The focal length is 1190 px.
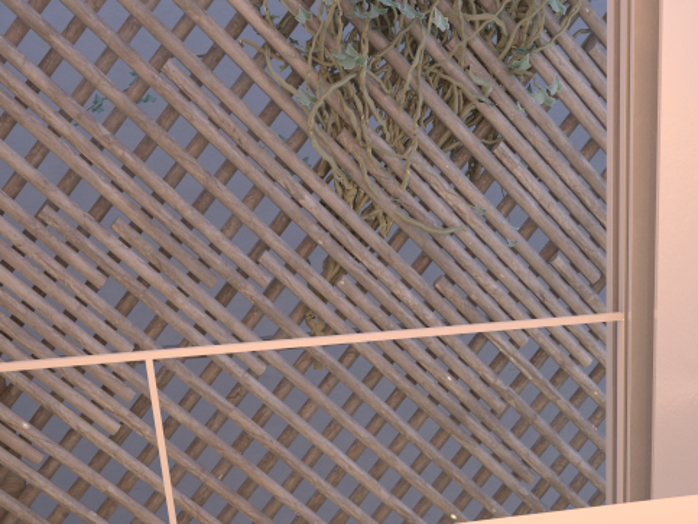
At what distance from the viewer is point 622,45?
58.5 inches

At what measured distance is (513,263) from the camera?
9.96 ft

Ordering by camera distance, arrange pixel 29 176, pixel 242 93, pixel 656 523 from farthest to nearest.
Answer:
pixel 242 93
pixel 29 176
pixel 656 523

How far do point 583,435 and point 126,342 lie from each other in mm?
1200

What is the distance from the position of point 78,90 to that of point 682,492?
5.89ft

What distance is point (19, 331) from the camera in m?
2.73

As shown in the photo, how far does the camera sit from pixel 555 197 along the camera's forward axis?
10.1 ft

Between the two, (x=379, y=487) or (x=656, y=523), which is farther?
(x=379, y=487)

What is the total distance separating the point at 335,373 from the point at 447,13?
0.81 meters

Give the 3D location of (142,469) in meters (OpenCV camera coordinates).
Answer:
(-0.48, 0.47, 2.81)

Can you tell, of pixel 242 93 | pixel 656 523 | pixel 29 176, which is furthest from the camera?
pixel 242 93

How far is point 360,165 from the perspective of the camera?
2.92m

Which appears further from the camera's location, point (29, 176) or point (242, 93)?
point (242, 93)

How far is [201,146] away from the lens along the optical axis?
114 inches

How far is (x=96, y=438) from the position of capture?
2.77 meters

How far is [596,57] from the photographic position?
3.07 m

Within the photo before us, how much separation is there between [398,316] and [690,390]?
1.58 meters

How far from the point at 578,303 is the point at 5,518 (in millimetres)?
1479

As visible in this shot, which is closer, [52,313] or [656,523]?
[656,523]

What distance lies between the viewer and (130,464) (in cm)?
280

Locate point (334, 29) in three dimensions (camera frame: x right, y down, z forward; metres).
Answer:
(-0.02, -0.47, 2.96)

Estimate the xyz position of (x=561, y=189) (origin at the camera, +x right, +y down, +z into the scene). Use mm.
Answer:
(510, -162, 3058)

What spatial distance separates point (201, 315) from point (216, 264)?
11cm
